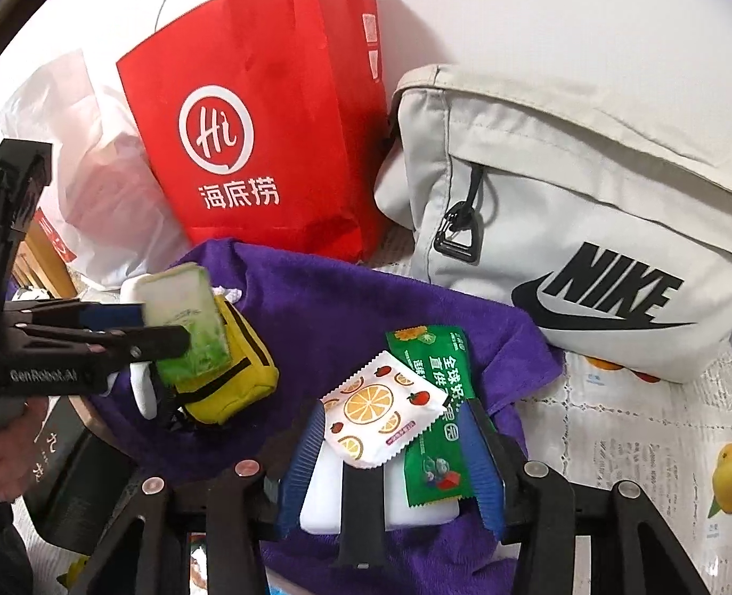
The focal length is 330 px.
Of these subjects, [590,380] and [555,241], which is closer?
[555,241]

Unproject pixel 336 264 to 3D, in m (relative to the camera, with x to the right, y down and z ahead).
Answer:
(-0.024, -0.027, 0.267)

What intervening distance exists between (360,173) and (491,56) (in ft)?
0.577

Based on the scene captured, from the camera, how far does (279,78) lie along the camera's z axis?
0.629ft

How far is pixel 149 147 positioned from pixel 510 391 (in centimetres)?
38.5

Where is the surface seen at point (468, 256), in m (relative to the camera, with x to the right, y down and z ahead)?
(0.066, -0.027, 0.206)

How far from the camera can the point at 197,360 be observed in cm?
19.7

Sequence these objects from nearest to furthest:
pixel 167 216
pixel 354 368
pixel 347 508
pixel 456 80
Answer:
pixel 347 508 → pixel 456 80 → pixel 354 368 → pixel 167 216

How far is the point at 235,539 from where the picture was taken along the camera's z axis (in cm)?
4.7

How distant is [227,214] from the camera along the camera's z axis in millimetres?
298

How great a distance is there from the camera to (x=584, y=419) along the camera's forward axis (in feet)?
0.584

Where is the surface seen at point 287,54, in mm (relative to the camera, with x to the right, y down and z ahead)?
(-57, -169, 178)

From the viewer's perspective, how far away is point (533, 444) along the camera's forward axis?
0.174m

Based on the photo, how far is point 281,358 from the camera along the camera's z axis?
24.8 centimetres

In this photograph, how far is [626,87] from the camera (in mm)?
195

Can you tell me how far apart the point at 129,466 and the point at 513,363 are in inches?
11.59

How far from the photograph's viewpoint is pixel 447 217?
20.9cm

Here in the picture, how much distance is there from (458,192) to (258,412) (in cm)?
20.2

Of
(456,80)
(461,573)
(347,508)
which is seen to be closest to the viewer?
(461,573)

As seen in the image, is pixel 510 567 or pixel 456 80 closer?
pixel 510 567

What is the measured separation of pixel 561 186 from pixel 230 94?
0.242m

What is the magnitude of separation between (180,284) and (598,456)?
0.311 meters

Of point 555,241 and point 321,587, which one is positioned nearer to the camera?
point 321,587
